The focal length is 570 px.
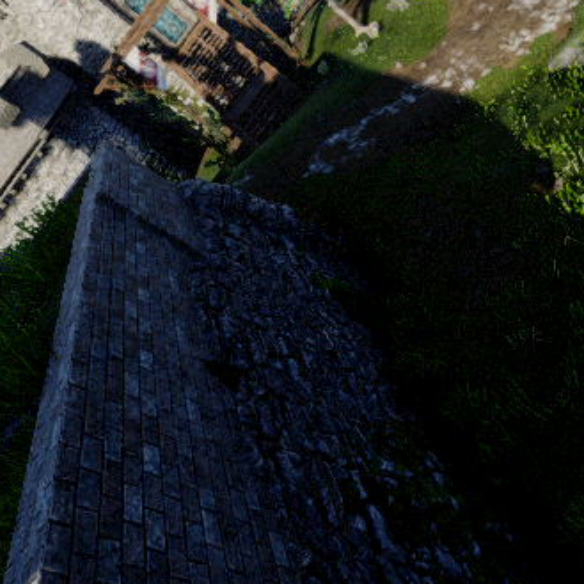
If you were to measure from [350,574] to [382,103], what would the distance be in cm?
1636

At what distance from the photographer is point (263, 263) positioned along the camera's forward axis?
1154cm

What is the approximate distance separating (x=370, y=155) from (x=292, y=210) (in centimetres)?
397

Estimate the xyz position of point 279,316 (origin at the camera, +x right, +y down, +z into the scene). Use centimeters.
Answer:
(-17, 39, 988)

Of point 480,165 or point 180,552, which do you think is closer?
point 180,552

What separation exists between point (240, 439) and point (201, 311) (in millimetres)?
2517

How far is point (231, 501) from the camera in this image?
5.51 metres

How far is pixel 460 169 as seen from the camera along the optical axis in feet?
43.9

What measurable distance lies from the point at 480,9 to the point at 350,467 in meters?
17.2

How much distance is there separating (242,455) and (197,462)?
71 cm

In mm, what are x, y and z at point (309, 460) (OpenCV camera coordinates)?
(241, 1927, 6758)

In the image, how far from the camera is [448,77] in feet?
57.0

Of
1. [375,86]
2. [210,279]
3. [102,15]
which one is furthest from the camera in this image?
[102,15]

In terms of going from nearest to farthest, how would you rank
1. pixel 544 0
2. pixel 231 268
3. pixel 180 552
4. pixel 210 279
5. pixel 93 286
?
pixel 180 552, pixel 93 286, pixel 210 279, pixel 231 268, pixel 544 0

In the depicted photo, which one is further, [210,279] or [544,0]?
[544,0]

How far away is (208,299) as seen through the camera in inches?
355

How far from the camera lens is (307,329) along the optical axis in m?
9.99

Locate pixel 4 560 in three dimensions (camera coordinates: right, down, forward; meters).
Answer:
(-2.27, 2.12, 4.96)

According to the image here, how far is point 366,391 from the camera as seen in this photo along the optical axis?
906cm

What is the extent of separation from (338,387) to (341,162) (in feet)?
34.4

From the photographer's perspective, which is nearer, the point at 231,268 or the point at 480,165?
the point at 231,268

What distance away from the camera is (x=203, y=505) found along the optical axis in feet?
17.1

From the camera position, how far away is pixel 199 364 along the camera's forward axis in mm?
7250
